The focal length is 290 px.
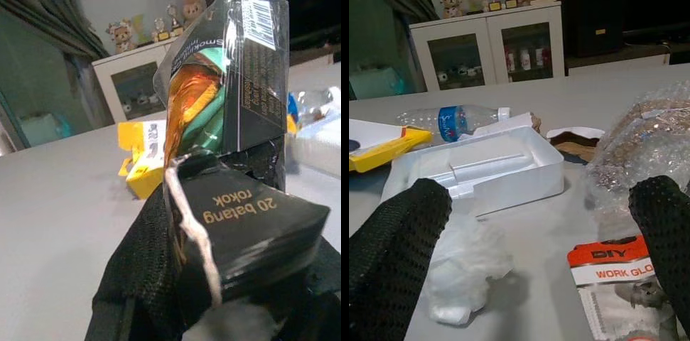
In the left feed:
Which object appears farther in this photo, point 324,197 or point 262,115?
point 324,197

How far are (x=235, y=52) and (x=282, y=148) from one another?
1.20 inches

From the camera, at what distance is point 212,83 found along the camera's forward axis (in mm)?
75

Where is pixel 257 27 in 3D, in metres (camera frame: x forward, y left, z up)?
(0.089, -0.028, 0.045)

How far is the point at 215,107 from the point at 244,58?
21 mm

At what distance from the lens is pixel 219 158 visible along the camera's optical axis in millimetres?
67

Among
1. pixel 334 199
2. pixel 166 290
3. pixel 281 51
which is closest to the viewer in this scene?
pixel 166 290

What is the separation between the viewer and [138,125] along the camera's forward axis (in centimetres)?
35.6

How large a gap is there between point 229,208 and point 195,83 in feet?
0.120

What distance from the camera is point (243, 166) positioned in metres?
0.070

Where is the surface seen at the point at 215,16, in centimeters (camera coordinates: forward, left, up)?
(8.9, -1.4, 4.8)

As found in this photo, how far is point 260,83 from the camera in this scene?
8.1cm

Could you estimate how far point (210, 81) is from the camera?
0.076 metres

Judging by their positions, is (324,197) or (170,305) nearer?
(170,305)

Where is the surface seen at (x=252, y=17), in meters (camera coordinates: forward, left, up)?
(0.090, -0.026, 0.049)

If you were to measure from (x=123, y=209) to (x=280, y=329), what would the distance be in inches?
10.18

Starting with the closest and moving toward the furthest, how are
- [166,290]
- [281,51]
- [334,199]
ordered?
[166,290]
[281,51]
[334,199]

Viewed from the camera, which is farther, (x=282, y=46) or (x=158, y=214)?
(x=282, y=46)

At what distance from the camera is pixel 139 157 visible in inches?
13.90

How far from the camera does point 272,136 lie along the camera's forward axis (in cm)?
7.7

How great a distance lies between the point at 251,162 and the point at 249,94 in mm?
19

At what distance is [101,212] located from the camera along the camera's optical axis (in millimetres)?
317

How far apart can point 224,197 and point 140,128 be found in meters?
0.305
